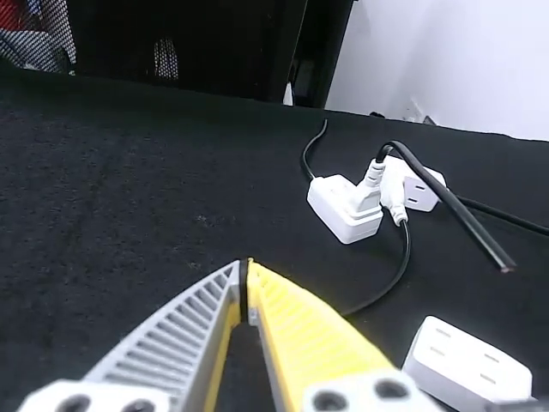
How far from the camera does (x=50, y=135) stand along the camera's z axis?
28.6 centimetres

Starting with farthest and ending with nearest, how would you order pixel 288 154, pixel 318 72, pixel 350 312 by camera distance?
pixel 318 72, pixel 288 154, pixel 350 312

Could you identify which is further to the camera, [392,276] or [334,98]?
[334,98]

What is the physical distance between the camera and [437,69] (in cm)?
154.1

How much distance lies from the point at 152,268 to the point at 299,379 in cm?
14.2

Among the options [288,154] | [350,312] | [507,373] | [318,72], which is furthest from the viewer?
[318,72]

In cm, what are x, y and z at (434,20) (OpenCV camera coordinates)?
(68.6, -73.6, 157.9)

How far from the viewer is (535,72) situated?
1020mm

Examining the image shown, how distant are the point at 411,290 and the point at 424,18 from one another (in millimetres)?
1751

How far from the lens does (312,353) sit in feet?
0.295

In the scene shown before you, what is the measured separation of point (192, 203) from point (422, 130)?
25.9 cm

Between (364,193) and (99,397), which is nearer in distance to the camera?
(99,397)

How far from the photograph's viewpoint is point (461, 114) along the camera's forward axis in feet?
4.434

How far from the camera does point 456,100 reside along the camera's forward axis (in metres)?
1.389

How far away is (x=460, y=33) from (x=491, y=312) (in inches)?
57.61

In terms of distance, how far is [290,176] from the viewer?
29.5 centimetres

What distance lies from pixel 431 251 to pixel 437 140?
0.167 metres

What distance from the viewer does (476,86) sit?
1.279 meters

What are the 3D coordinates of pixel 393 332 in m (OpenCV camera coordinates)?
(0.067, 0.068, 0.203)

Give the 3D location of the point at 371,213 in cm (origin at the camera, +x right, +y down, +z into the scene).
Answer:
(6.6, 0.7, 24.1)

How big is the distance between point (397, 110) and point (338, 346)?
1960mm

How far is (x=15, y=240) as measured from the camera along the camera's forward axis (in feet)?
0.677
